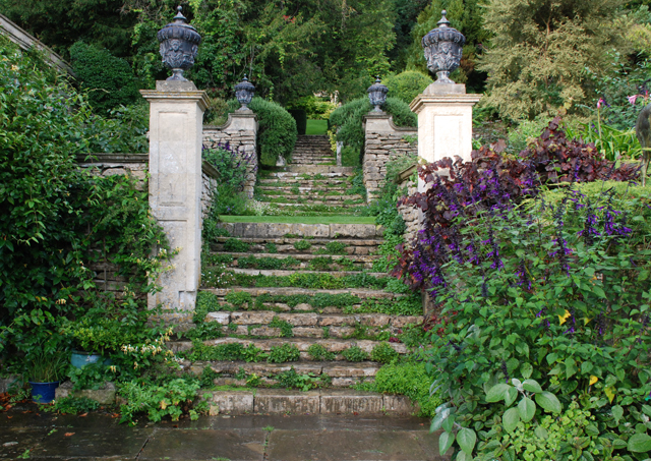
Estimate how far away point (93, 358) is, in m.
3.99
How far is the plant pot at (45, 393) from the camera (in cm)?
394.1
